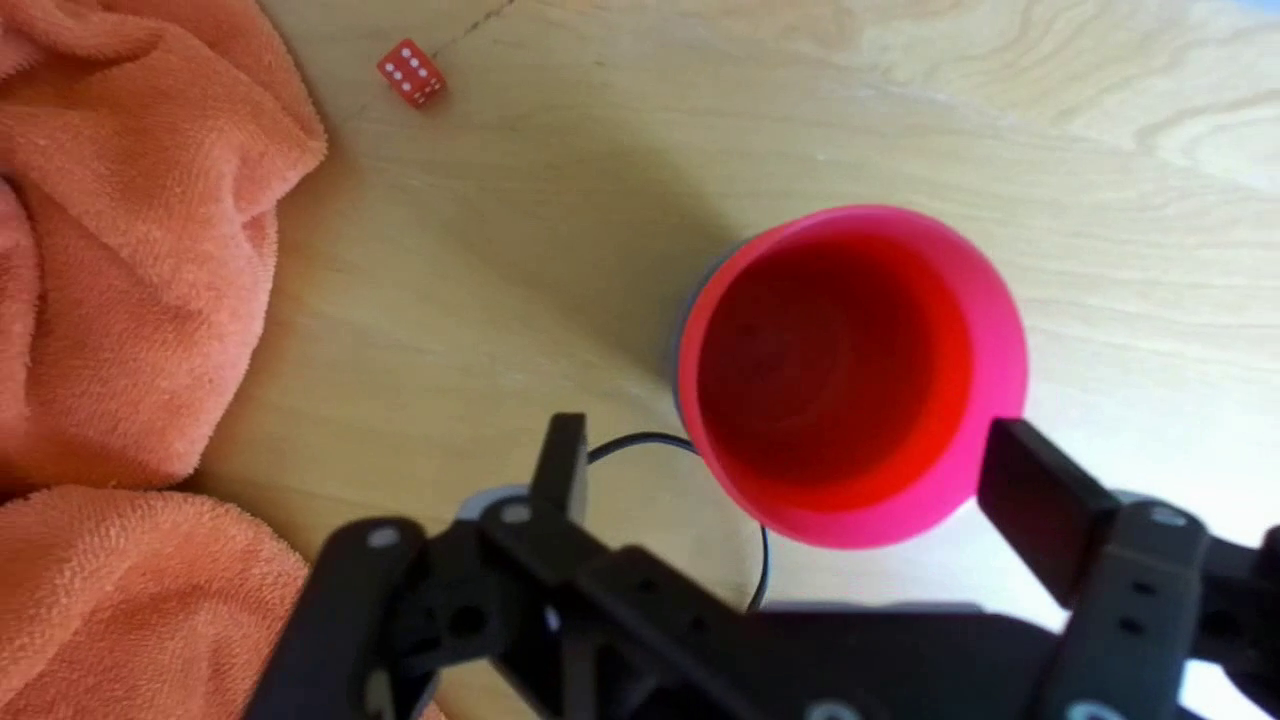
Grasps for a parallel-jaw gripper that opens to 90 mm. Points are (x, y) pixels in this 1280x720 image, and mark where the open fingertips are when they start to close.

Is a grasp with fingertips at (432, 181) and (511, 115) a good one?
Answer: No

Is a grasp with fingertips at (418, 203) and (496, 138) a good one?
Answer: No

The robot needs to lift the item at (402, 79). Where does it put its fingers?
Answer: [[375, 115], [456, 42]]

